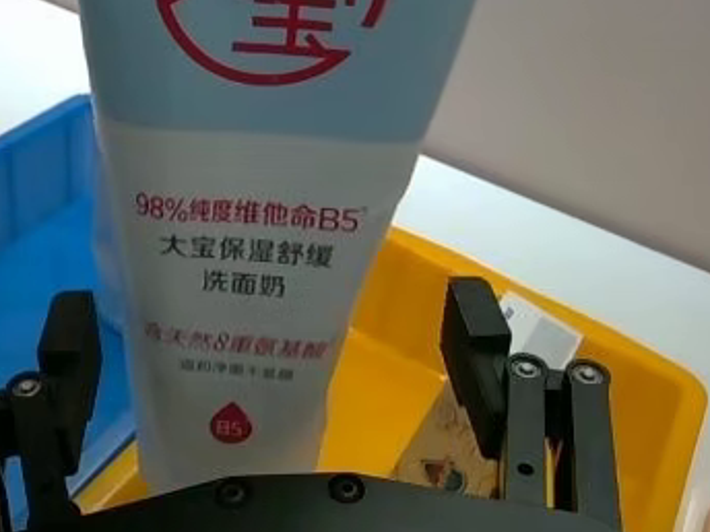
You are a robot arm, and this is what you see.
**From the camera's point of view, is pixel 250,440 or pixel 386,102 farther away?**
Pixel 250,440

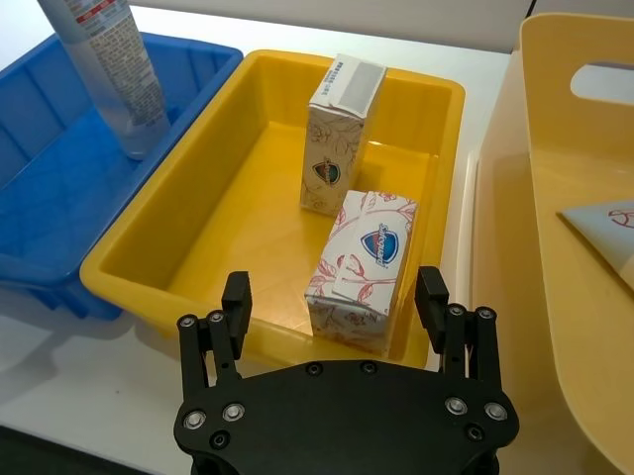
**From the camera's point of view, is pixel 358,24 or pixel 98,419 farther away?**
Pixel 358,24

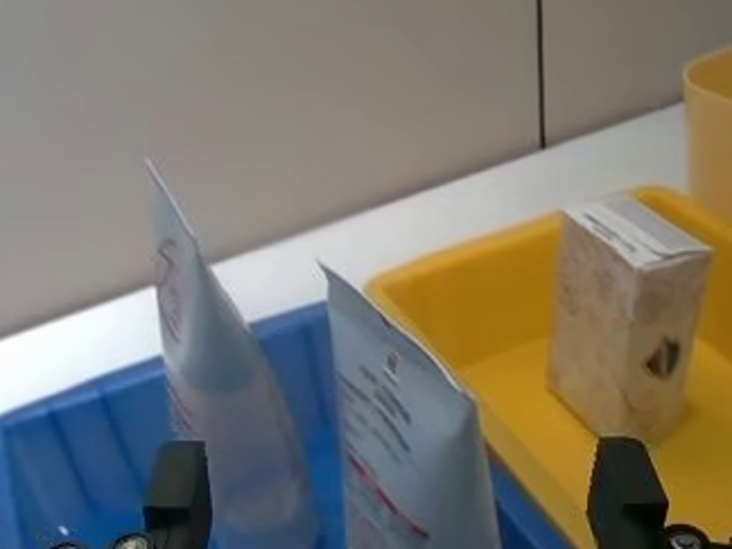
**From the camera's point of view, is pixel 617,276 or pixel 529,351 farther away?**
Pixel 529,351

